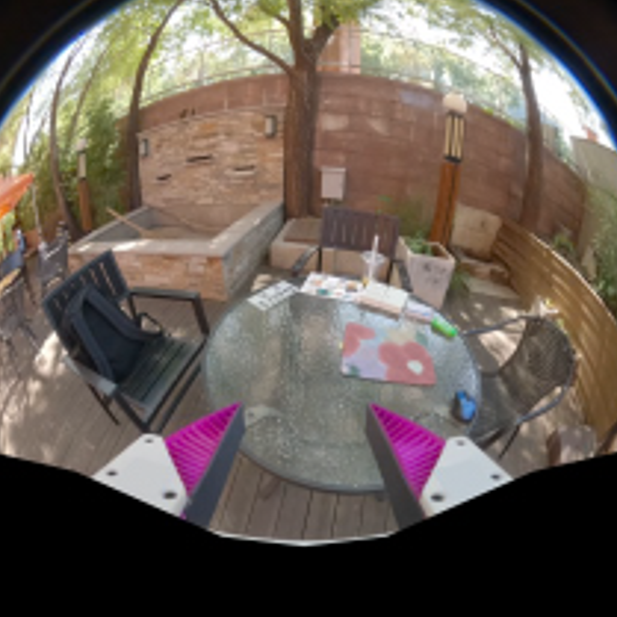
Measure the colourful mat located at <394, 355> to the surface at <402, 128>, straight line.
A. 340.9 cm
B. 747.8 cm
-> A.
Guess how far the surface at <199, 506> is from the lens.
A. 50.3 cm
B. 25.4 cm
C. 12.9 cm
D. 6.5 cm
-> D.
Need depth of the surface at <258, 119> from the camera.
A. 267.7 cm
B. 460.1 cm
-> A.
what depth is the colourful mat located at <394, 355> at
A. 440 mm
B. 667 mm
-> B.
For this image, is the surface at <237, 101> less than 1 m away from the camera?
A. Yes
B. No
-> B.
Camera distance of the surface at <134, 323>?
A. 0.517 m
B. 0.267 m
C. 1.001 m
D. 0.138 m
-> C.
